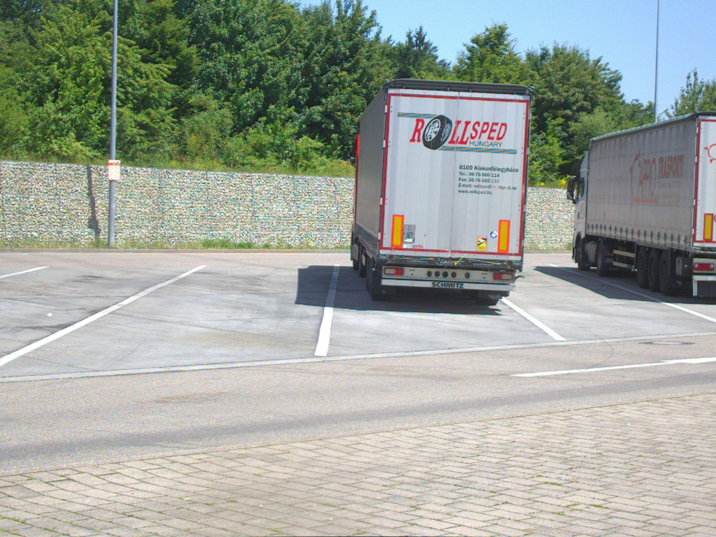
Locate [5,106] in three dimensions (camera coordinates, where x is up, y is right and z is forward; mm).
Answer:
(5106, -11174, 48584)

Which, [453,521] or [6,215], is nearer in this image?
[453,521]

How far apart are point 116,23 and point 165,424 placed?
4473 cm

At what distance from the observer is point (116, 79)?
53.3 m

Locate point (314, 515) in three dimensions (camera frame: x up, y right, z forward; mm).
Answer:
(-1211, -215, 7569)

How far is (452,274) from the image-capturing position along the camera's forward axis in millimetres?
26931

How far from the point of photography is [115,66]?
51.8 m

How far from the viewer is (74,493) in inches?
315

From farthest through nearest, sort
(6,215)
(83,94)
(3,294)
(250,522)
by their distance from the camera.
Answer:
(83,94)
(6,215)
(3,294)
(250,522)

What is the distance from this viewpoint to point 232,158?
183ft

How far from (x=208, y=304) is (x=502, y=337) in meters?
5.93

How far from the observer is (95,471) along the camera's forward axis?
8.52 meters

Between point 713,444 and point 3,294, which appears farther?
point 3,294

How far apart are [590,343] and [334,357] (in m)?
4.97

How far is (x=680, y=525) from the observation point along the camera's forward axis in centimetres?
764

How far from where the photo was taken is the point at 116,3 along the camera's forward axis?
184 feet

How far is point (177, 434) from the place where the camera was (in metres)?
11.2

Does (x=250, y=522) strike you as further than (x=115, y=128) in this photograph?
No

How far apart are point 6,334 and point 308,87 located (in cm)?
3939

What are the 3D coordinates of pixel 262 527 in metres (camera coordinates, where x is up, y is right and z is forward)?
(-1.22, -0.45, 7.27)

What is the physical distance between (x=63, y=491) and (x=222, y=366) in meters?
9.45

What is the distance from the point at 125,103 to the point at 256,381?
3784 centimetres

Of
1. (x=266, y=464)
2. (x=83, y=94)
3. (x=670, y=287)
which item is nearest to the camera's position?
(x=266, y=464)
